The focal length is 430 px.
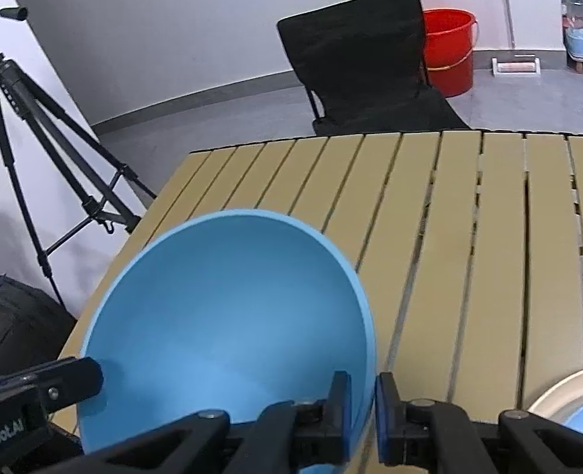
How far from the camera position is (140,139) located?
2.444 m

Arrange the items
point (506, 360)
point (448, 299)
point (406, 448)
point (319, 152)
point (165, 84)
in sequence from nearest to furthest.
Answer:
point (406, 448) → point (506, 360) → point (448, 299) → point (319, 152) → point (165, 84)

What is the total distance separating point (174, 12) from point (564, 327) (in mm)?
2247

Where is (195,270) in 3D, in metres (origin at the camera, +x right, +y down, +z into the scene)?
(-0.048, 0.016, 0.211)

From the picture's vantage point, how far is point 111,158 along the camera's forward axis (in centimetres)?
101.3

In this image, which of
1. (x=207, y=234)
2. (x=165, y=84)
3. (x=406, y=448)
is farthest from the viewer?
(x=165, y=84)

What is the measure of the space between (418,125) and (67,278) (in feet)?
3.409

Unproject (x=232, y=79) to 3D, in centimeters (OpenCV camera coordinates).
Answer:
(-33.5, -84.1, 221.3)

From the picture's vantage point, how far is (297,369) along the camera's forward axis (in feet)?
0.676

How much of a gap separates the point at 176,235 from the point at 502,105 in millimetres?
1569

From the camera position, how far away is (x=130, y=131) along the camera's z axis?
2.642m

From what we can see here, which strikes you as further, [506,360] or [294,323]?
[506,360]

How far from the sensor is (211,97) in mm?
2338

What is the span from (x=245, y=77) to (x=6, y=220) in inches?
60.07

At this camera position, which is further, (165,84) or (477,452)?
(165,84)

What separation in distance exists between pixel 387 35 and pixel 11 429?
108.9 centimetres

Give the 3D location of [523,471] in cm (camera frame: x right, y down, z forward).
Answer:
(4.2, 4.4, 6.4)

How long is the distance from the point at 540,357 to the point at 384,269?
18.7 centimetres

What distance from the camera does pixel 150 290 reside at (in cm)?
20.7

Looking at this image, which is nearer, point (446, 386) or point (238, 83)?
point (446, 386)

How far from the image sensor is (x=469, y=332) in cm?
36.0

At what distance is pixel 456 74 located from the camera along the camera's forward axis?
1488 mm

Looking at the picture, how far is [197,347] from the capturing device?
0.708 ft
